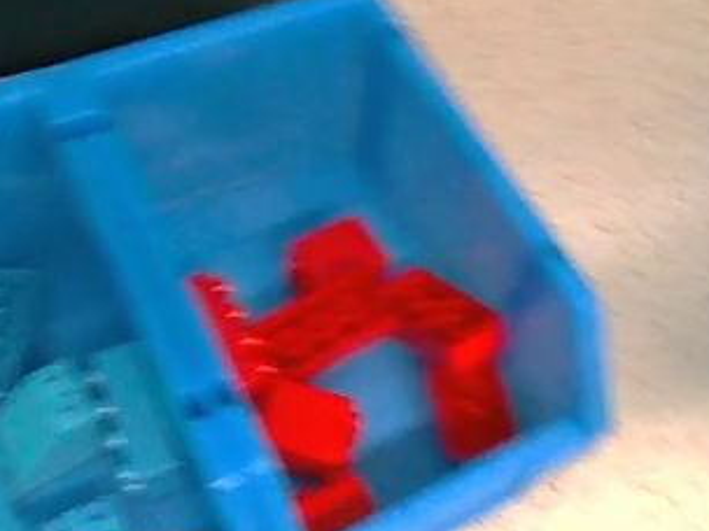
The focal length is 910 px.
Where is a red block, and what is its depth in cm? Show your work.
Location: (339, 248)
Opposite edges: (288, 262), (380, 248)
Size in pixels = √((380 - 288)² + (262 - 248)²) = 93 px
Actual size ≈ 4.6 cm
Distance from the camera = focal length × actual size / size in pixels = 910 × 4.6 / 93 = 45.0 cm
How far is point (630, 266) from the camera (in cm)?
51.5
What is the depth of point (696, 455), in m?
0.46
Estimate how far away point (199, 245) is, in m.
0.47
